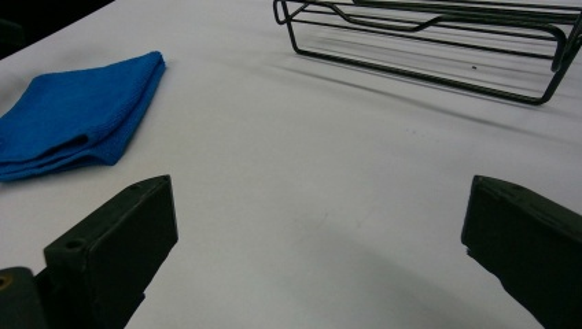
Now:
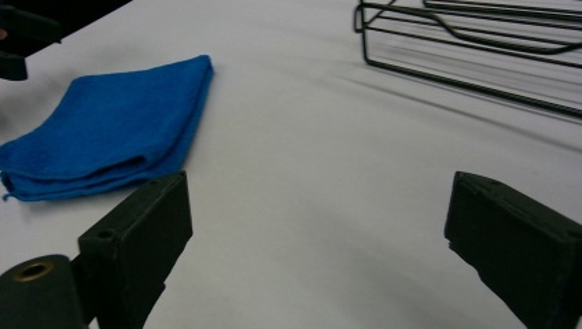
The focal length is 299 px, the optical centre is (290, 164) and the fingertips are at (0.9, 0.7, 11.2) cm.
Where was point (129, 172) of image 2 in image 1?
[75, 150]
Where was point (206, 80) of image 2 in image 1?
[156, 73]
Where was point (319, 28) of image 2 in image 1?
[261, 25]
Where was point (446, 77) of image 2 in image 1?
[365, 61]
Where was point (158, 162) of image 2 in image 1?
[101, 140]
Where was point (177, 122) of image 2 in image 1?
[123, 108]
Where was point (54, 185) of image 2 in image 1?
[8, 167]
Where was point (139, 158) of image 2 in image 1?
[83, 137]
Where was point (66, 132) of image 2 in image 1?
[25, 123]
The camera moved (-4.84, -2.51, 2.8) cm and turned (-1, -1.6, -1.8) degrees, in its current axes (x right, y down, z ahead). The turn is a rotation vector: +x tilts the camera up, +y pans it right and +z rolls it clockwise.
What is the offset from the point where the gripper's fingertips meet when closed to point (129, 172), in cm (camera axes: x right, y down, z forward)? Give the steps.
Same point in image 1: (75, 150)
Lens distortion: small
With the camera's turn undone = (75, 150) rotated by (1, 1.6, 1.8) degrees = (88, 139)
Shift in x = 88 − 129 = -41 px
Pixels from centre = 88 − 290 = -202 px
Depth = (focal length × move right − pixels from centre × move ahead) / shift = (299 × (-4.84) − (-202) × 2.8) / (-41) = (-1447.16 − (-565.6)) / (-41) = -881.56 / (-41) = 21.5 cm
Right of the camera = (x − centre x) × depth / focal length = (129 − 290) × 21.5 / 299 = -11.6 cm
Down from the camera = (y − centre y) × depth / focal length = (172 − 164) × 21.5 / 299 = 0.6 cm
Offset = (right, down, depth) − fingertips = (-11.6, 0.6, 21.5) − (0.9, 0.7, 11.2) = (-12.5, -0.1, 10.3) cm
Between the fingers? no
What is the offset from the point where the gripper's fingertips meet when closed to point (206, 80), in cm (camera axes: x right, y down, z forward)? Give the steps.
Same point in image 1: (156, 73)
Lens distortion: small
With the camera's turn undone = (156, 73) rotated by (1, 1.6, 1.8) degrees = (168, 64)
Shift in x = 168 − 206 = -38 px
Pixels from centre = 168 − 290 = -122 px
Depth = (focal length × move right − pixels from centre × move ahead) / shift = (299 × (-4.84) − (-122) × 2.8) / (-38) = (-1447.16 − (-341.6)) / (-38) = -1105.56 / (-38) = 29.1 cm
Right of the camera = (x − centre x) × depth / focal length = (206 − 290) × 29.1 / 299 = -8.2 cm
Down from the camera = (y − centre y) × depth / focal length = (80 − 164) × 29.1 / 299 = -8.2 cm
Offset = (right, down, depth) − fingertips = (-8.2, -8.2, 29.1) − (0.9, 0.7, 11.2) = (-9.1, -8.9, 17.9) cm
Between the fingers? no
